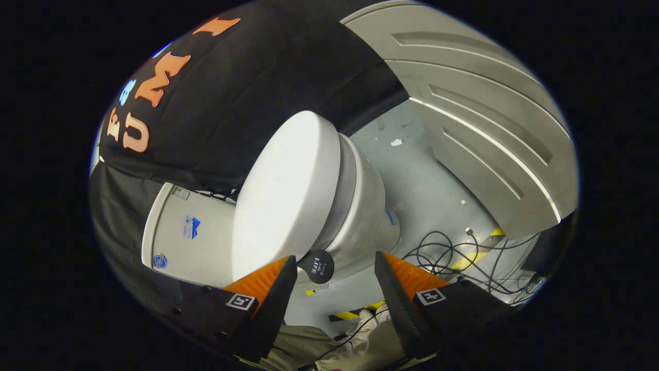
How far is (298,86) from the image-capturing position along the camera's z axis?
0.678m

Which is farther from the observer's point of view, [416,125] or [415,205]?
[416,125]

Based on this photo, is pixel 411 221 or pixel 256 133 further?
pixel 256 133

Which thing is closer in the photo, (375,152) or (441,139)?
(441,139)

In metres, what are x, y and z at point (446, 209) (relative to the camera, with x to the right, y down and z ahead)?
(0.398, 0.070, 0.500)

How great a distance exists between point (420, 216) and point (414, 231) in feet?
0.219

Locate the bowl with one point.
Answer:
(360,211)

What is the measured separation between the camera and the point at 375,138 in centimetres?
83.4

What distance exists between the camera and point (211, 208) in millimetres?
495

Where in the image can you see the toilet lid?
(285,198)

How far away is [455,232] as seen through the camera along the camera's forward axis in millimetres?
446

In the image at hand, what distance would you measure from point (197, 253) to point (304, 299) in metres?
0.578

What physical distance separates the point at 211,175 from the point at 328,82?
3.492ft

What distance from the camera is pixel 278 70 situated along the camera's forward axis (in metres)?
0.565

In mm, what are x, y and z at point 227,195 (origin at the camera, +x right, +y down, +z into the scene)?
(-876, 31, 1187)

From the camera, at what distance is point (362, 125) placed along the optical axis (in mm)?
940

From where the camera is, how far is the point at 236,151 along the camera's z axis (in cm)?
91.3

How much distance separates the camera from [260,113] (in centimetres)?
74.8

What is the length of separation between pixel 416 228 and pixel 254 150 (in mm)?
1008
